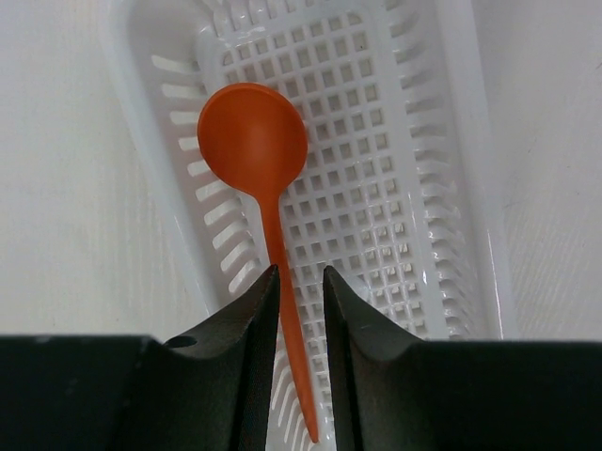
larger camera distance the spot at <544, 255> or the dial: no dial in this image
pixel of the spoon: <252, 136>
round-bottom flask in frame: NO
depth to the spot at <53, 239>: 6.9 inches
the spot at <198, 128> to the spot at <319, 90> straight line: 2.0 inches
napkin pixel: not visible
